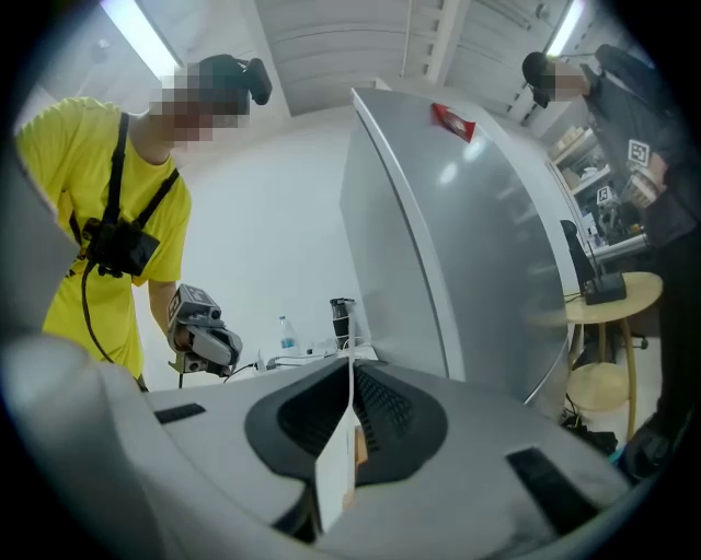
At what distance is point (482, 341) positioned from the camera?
199mm

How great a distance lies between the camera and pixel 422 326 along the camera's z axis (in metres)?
0.303

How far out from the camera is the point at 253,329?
2.679 feet

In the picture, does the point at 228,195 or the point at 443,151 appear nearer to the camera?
the point at 443,151

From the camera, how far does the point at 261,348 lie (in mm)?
798

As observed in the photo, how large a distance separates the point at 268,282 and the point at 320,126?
134.2cm

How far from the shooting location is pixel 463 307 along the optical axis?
204mm

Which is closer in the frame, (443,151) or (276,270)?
(443,151)

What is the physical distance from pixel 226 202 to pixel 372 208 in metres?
1.186

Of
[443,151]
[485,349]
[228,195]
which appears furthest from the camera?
[228,195]

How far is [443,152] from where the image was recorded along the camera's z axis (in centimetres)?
26.9

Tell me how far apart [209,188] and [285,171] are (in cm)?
71.4

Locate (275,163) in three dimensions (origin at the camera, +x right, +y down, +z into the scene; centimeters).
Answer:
(-57.0, -86.1, 101.9)

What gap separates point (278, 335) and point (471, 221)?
915 mm

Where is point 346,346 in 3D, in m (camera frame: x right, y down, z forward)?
(-0.025, 0.311, 0.731)

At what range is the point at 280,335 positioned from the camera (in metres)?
0.810

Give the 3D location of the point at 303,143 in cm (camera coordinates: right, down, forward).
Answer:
(-37.4, -105.2, 104.7)

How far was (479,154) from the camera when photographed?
29.7cm

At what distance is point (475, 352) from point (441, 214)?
0.701 feet

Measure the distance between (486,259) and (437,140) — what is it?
280 mm

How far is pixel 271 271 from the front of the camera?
2.861 feet

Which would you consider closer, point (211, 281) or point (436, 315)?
point (436, 315)

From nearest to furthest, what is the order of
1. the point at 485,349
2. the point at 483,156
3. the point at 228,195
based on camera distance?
1. the point at 485,349
2. the point at 483,156
3. the point at 228,195
